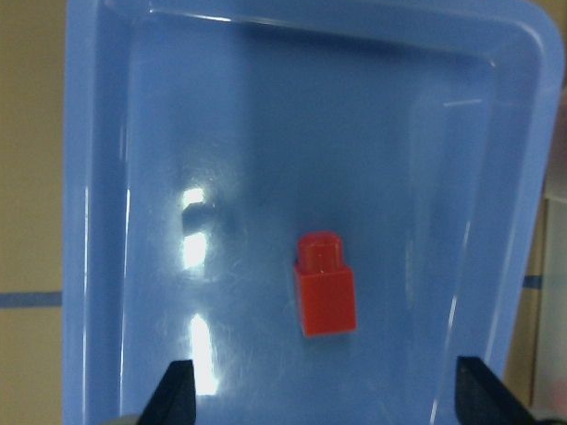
> Kindly provide the distance between pixel [173, 95] and pixel [118, 150]. Report lengths in cm.
It comes to 4.7 cm.
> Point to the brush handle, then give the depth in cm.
I can't tell, because I don't see any brush handle.
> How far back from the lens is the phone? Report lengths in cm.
I don't see any phone in this image.
> Find the real distance, not the image one, between pixel [521, 118] and the shallow rectangular blue plastic tray at [222, 128]. Report lengths in cm.
18.3 cm
